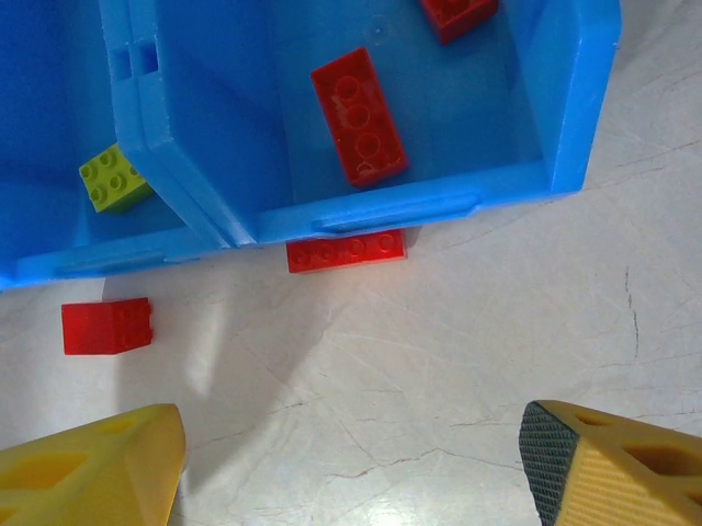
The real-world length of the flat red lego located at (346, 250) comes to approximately 6 centimeters.
